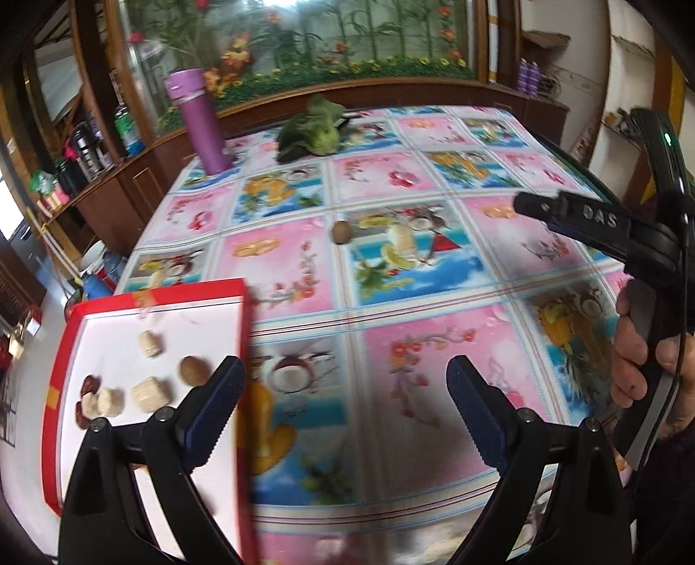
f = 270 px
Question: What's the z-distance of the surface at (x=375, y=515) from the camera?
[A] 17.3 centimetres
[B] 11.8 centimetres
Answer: B

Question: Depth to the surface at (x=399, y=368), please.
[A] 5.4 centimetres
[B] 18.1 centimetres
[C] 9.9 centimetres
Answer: B

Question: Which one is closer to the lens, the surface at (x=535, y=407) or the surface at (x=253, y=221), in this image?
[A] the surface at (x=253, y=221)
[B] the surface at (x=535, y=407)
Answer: B

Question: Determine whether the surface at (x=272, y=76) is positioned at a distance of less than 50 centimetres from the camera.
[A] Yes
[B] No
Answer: B

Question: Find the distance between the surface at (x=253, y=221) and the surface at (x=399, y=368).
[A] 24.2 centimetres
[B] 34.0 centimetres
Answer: A

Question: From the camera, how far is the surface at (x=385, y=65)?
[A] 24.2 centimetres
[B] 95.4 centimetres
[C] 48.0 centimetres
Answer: B

